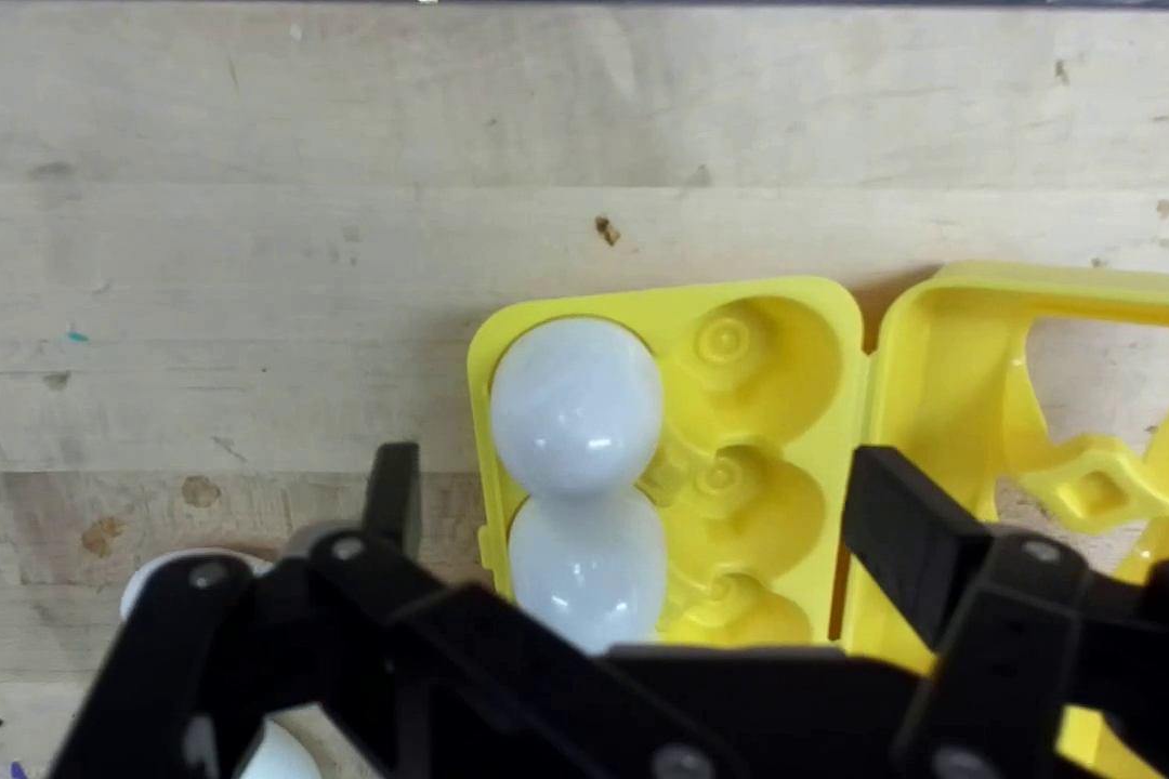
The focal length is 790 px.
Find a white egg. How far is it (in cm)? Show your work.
Position in the image: (585, 542)
Opposite edges: (510, 581), (666, 565)
Span in pixels = √((666 - 510)² + (581 - 565)²) = 157 px
True span ≈ 4.3 cm
Distance = focal length · true span / span in pixels = 790 · 4.3 / 157 = 21.6 cm
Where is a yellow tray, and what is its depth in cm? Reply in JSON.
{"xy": [777, 391], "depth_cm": 22.6}
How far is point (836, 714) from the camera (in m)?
0.087
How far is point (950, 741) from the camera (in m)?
0.073
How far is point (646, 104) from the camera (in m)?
0.206
